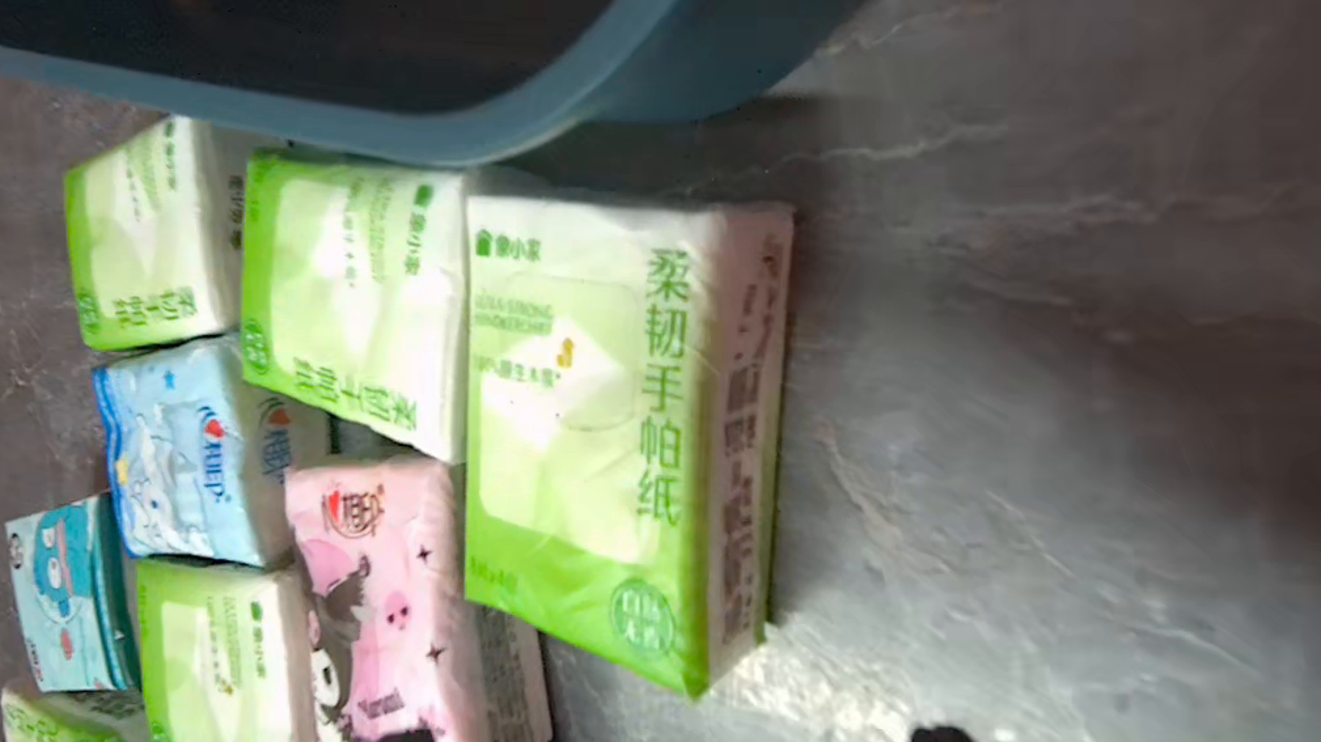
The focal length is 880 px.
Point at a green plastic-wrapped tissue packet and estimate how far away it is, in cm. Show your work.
Location: (625, 302)
Edges: (615, 660), (630, 207)
Size in pixels = √((630 − 615)² + (660 − 207)²) = 453 px
Physical size ≈ 7.1 cm
Depth = focal length × physical size ÷ size in pixels = 880 × 7.1 ÷ 453 = 13.8 cm
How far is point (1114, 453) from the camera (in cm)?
12.8
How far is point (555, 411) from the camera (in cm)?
15.3
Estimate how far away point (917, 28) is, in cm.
14.2
